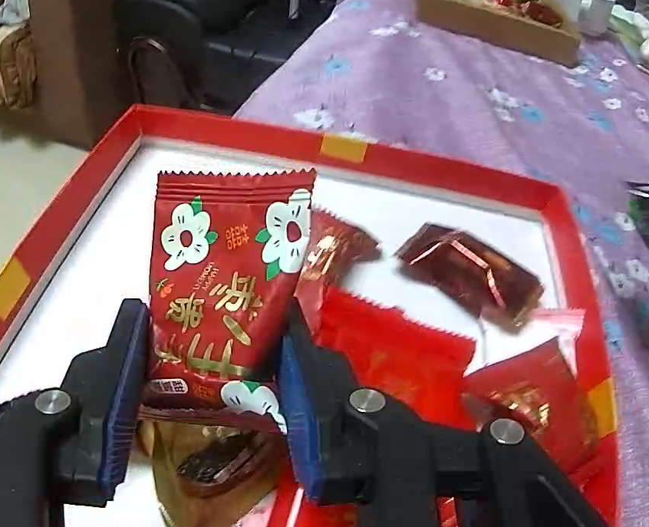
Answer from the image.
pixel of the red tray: (568,238)
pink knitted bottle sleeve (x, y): not found
